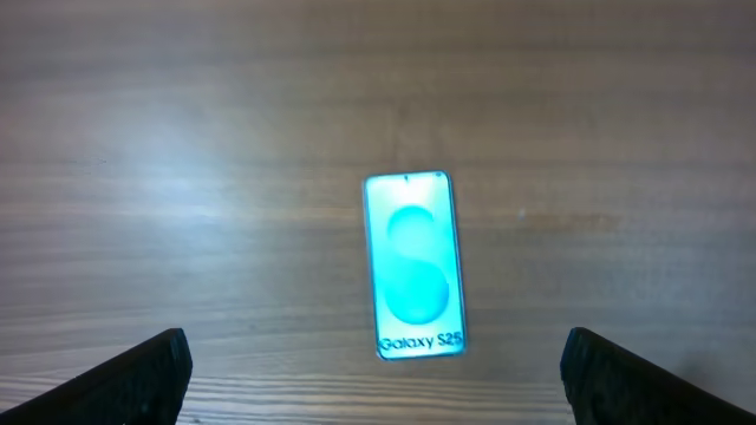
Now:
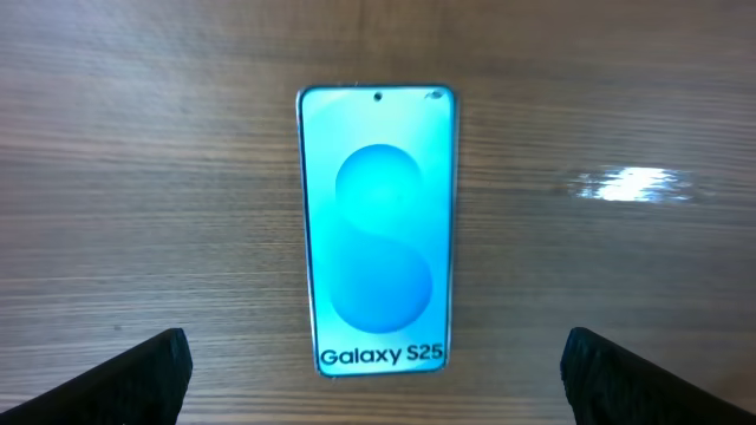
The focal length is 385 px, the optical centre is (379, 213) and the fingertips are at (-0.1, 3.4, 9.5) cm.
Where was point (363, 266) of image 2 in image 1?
[406, 279]
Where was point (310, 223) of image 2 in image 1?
[372, 254]
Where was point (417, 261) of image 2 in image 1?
[438, 275]
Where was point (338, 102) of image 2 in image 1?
[385, 183]
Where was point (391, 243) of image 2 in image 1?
[422, 264]
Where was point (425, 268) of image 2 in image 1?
[444, 279]
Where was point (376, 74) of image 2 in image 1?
[404, 168]
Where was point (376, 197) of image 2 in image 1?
[411, 236]
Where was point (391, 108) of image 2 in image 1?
[414, 184]
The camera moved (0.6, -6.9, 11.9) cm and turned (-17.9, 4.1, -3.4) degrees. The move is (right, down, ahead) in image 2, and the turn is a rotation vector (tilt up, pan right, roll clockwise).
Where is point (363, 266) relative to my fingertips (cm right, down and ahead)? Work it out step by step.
In image 1: (406, 279)
Lens distortion: small
Without the rotation = (406, 279) rotated by (17.9, -4.1, 3.4) degrees = (378, 158)
Parallax in y = 158 − 266 = -108 px
Pixels from centre = 158 − 213 = -55 px
Depth = (focal length × move down − pixels from centre × move ahead) / parallax = (385 × (-6.9) − (-55) × 11.9) / (-108) = (-2656.5 − (-654.5)) / (-108) = -2002 / (-108) = 18.5 cm
Right of the camera = (x − centre x) × depth / focal length = (363 − 379) × 18.5 / 385 = -0.8 cm
Down from the camera = (y − centre y) × depth / focal length = (266 − 213) × 18.5 / 385 = 2.5 cm
Offset = (right, down, depth) − fingertips = (-0.8, 2.5, 18.5) − (-0.1, 3.4, 9.5) = (-0.7, -0.9, 9.0) cm
Between the fingers? no
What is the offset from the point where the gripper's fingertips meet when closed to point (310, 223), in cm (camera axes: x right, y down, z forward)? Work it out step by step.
In image 1: (372, 254)
Lens distortion: small
Without the rotation = (372, 254) rotated by (17.9, -4.1, 3.4) degrees = (345, 131)
Parallax in y = 131 − 223 = -92 px
Pixels from centre = 131 − 213 = -82 px
Depth = (focal length × move down − pixels from centre × move ahead) / parallax = (385 × (-6.9) − (-82) × 11.9) / (-92) = (-2656.5 − (-975.8)) / (-92) = -1680.7 / (-92) = 18.3 cm
Right of the camera = (x − centre x) × depth / focal length = (310 − 379) × 18.3 / 385 = -3.3 cm
Down from the camera = (y − centre y) × depth / focal length = (223 − 213) × 18.3 / 385 = 0.5 cm
Offset = (right, down, depth) − fingertips = (-3.3, 0.5, 18.3) − (-0.1, 3.4, 9.5) = (-3.2, -2.9, 8.8) cm
Between the fingers? no
